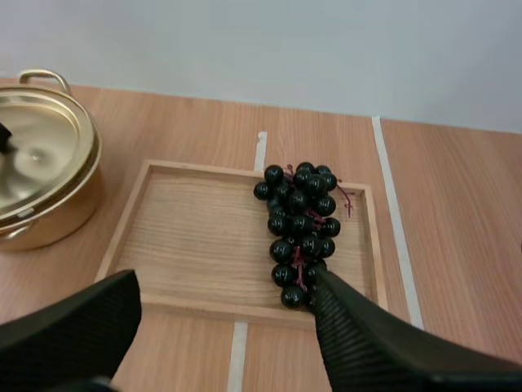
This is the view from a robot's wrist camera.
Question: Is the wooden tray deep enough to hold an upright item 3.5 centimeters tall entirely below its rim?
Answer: no

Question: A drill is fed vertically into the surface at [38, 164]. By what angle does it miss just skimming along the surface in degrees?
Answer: 81

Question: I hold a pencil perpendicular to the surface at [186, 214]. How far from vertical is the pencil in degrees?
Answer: 1

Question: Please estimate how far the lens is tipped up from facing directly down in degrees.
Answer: 36

